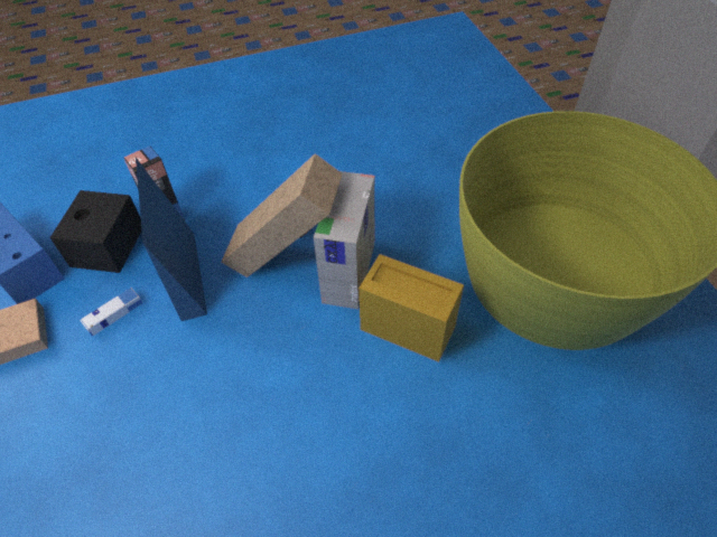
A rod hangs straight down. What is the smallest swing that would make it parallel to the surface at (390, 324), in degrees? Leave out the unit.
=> 0
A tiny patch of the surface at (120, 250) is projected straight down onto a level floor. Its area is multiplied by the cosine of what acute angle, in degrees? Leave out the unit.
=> 90
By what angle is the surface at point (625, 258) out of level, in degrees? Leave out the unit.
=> 0
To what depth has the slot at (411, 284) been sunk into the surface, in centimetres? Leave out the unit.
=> 0.4
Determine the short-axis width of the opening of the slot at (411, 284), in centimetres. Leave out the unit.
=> 2.0
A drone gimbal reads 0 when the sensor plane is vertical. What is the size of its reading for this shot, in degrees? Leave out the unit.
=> 52
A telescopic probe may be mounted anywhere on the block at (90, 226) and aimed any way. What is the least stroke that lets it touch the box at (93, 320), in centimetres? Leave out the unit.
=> 3.4
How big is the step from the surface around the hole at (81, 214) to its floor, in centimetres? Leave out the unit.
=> 0.8
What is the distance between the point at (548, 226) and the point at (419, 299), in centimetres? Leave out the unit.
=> 20.3
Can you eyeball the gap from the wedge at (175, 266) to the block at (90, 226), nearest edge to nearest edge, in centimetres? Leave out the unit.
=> 3.4
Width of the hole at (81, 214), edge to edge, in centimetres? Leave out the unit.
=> 1.5
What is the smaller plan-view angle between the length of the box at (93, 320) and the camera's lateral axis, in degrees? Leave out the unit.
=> 43
